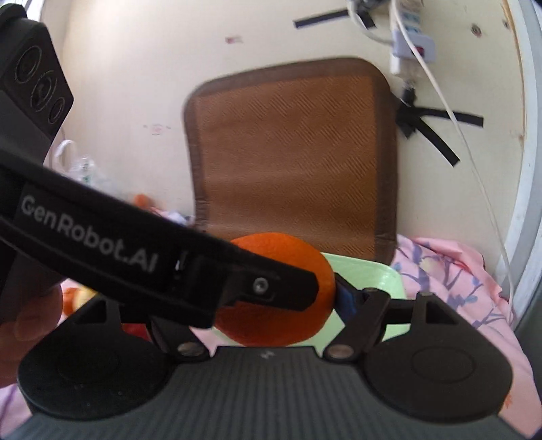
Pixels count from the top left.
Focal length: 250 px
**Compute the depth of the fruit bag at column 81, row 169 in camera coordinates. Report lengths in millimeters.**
It's roughly 507 mm from the lens.

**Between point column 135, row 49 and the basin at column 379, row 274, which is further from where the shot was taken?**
Point column 135, row 49 is more distant.

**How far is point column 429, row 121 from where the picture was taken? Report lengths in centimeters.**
Approximately 31.2 cm.

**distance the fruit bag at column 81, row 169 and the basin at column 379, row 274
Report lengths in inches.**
Estimated: 26.2 in.

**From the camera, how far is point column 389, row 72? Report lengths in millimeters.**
Close to 308 mm.

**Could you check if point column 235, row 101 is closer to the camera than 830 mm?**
Yes

